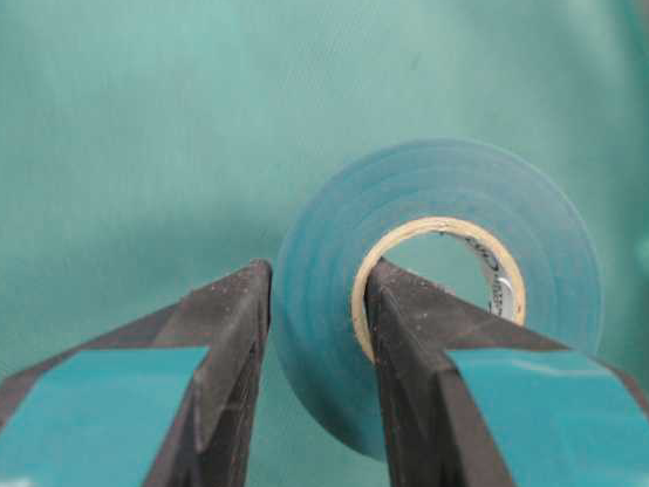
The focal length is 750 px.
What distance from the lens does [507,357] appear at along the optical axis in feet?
0.319

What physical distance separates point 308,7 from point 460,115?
0.199ft

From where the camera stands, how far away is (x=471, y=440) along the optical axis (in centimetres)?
8.1

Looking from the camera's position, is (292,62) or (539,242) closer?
(539,242)

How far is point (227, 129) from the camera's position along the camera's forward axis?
0.778ft

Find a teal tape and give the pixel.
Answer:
(441, 287)

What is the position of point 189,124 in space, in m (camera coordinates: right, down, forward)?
(-0.043, -0.038, 0.236)

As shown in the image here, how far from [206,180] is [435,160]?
0.352 ft

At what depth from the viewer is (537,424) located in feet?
0.277

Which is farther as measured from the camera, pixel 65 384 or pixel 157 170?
pixel 157 170

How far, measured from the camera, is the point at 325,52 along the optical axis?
9.54 inches

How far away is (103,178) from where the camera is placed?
0.232 m

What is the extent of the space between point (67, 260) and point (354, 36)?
0.116 metres

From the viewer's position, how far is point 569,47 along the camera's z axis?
248 mm

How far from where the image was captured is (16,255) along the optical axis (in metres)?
0.227

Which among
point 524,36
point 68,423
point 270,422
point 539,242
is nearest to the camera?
point 68,423

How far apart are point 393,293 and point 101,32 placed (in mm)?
157

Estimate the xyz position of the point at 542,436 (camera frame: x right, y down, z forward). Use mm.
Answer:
(24, 21, 81)
